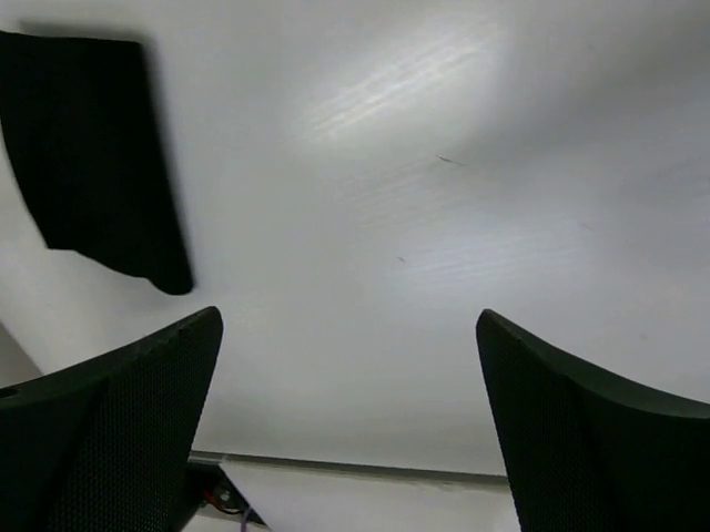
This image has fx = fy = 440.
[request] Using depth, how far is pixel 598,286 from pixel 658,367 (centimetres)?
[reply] Approximately 5.9cm.
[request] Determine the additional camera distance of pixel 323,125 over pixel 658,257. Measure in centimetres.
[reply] Approximately 4.5cm.
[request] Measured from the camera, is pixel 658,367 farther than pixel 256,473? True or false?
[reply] False.
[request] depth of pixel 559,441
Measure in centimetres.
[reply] Approximately 8.7cm.
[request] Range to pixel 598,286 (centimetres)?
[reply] Approximately 23.1cm.
